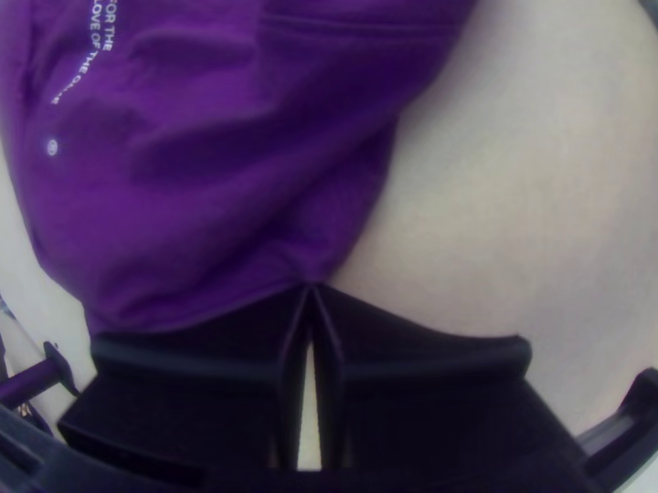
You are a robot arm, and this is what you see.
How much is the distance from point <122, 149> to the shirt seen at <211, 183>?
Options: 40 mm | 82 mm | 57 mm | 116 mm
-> 57 mm
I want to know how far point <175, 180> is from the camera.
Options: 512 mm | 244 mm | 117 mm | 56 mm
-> 117 mm
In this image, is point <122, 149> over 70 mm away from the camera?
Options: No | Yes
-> Yes
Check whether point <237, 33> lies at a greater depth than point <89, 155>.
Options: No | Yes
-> No
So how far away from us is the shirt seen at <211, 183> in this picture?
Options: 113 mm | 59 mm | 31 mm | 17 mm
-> 113 mm
